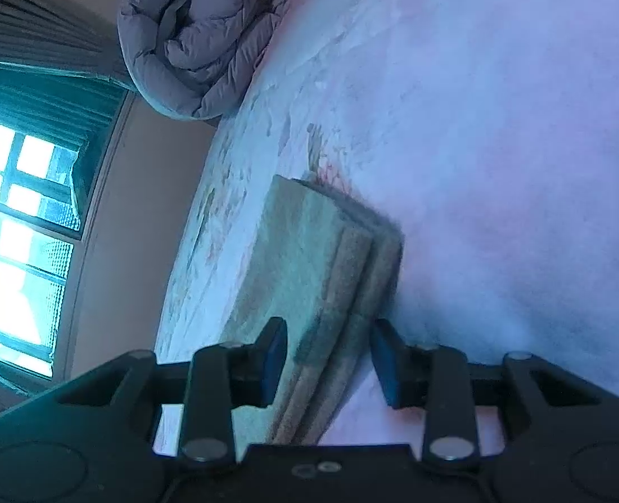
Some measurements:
The estimated depth of point (176,186) from the camera is 1.81 meters.
The range from the camera to point (324,27) is 0.38 meters.
The vector from point (324,27) to point (389,281) has a length of 0.32 meters.
Point (44,46) lies at roughly 1.42 meters from the camera.
Point (285,169) has a depth from the camera of 0.32 meters.
From the camera, point (68,279) is more distant than point (389,281) by 1.61 meters.
Point (25,356) appears at a camera distance of 1.84 meters.
